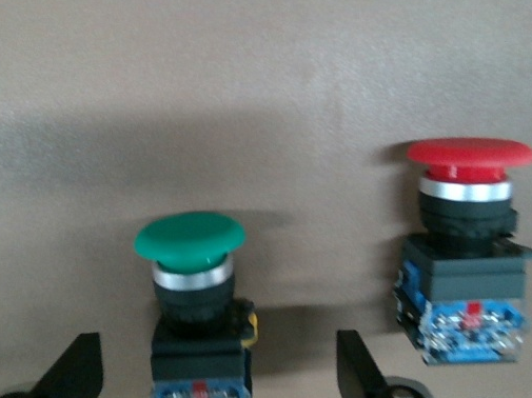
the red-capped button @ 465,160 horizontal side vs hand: right
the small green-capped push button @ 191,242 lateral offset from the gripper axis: 0.8 cm left
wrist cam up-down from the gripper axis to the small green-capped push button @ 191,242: 4.6 cm up
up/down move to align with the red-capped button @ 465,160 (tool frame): 7.3 cm up
